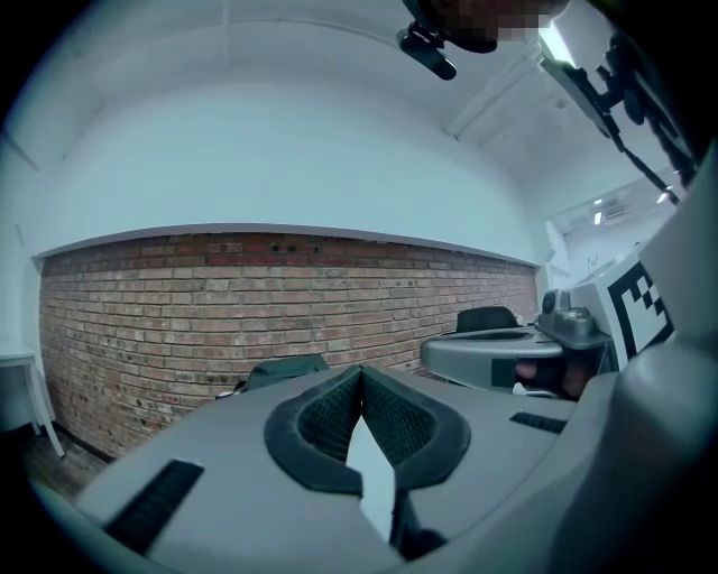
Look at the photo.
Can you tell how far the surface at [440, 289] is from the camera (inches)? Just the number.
42.8
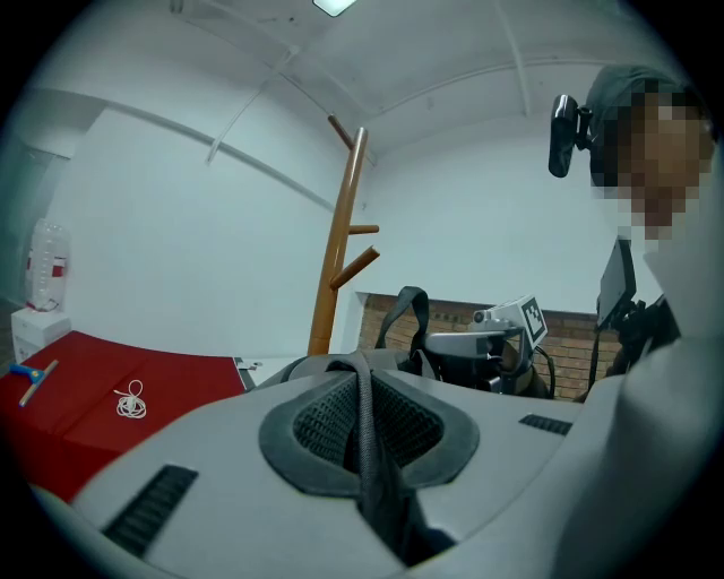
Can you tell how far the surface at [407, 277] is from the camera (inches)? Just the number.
50.9
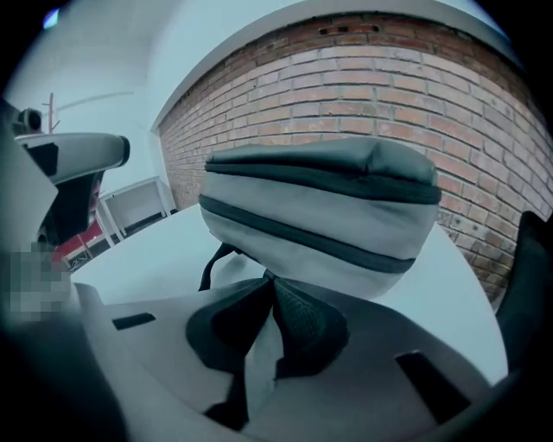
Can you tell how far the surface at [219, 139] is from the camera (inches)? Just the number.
29.3
